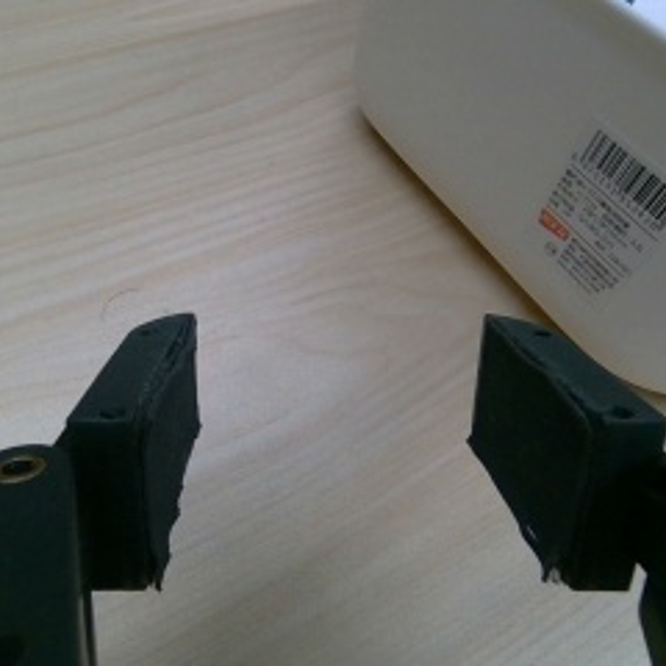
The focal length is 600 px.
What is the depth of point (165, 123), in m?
0.220
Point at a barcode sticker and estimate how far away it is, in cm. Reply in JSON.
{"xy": [617, 203], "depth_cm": 13.4}
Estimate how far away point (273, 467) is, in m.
0.150
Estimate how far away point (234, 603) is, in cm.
13.2
